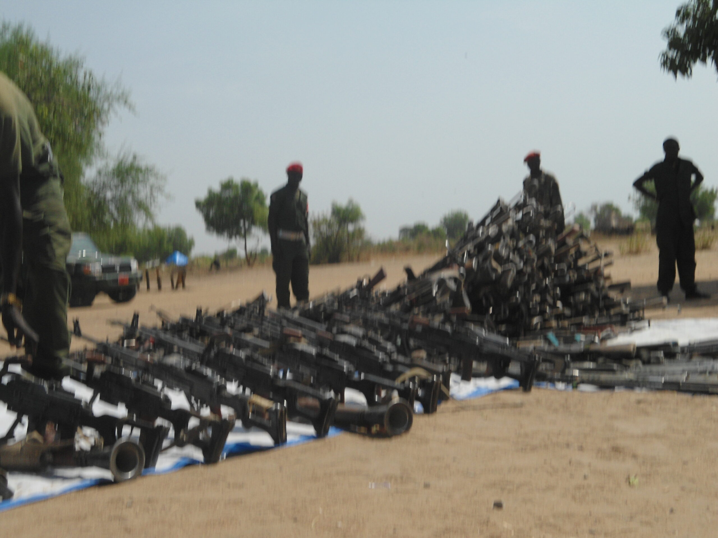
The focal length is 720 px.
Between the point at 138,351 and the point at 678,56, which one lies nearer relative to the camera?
the point at 138,351

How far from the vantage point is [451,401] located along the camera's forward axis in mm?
4742

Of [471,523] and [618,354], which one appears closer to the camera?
[471,523]

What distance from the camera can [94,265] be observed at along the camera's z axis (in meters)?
14.8

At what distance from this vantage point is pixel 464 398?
15.8 feet

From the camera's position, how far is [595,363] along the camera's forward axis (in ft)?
17.8

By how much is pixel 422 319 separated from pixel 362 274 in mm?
17427

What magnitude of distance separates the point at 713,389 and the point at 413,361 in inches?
75.8

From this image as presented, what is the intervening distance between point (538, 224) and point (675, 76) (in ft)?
23.3

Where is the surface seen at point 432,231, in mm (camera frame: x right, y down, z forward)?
(5728, -2913, 56344)

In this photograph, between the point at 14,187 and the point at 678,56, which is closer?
the point at 14,187

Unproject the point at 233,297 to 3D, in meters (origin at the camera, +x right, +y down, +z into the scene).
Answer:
(-3.02, 0.69, 17.41)

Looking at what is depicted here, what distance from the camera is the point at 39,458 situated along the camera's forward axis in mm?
3135

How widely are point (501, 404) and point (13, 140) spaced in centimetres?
317

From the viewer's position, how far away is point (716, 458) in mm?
3408

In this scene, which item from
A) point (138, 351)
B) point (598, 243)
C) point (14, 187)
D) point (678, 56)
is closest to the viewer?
point (14, 187)

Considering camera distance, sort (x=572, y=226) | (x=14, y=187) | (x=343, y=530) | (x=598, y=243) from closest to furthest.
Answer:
(x=343, y=530), (x=14, y=187), (x=572, y=226), (x=598, y=243)

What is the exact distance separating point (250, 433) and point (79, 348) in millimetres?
3742

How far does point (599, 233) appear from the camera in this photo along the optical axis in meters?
29.3

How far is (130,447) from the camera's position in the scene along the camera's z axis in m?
3.12

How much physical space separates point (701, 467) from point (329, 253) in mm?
25378

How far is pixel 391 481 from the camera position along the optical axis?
10.4 feet

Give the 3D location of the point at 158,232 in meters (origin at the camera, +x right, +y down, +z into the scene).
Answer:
(-18.25, -3.35, 65.88)
